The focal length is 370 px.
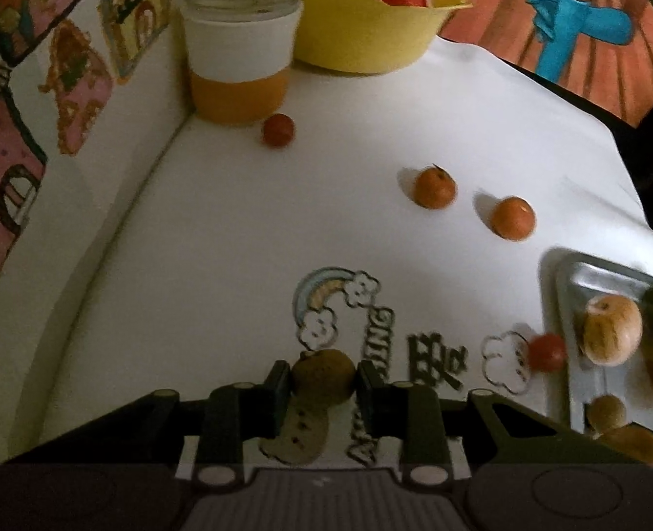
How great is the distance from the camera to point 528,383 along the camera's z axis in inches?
7.47

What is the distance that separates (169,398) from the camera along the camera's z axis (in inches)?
3.47

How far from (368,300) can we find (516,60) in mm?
712

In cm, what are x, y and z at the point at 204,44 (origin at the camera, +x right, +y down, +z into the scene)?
(-7.8, -14.4, 19.3)

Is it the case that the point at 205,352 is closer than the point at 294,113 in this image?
Yes

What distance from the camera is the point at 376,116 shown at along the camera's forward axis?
0.288 meters

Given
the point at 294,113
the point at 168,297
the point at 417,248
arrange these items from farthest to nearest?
the point at 294,113 → the point at 417,248 → the point at 168,297

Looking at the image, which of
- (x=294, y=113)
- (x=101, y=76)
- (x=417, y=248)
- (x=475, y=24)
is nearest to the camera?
(x=101, y=76)

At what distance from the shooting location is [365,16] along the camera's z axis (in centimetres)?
22.6

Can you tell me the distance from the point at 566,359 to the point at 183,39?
34.0 cm

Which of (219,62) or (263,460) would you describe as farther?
(219,62)

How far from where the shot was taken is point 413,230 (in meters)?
0.233

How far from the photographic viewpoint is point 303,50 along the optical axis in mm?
280

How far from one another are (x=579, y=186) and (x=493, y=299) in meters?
0.195

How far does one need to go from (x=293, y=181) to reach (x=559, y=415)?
0.768 feet

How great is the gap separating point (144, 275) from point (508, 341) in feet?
0.733

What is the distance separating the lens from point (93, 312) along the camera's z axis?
174mm

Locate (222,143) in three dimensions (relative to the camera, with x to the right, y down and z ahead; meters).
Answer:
(-0.076, -0.090, 0.248)

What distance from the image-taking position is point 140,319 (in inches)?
7.01

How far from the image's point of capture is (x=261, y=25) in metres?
0.185

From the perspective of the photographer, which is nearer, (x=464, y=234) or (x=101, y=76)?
(x=101, y=76)

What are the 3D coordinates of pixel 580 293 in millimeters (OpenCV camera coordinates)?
(194, 19, 226)

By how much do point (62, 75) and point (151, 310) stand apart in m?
0.130
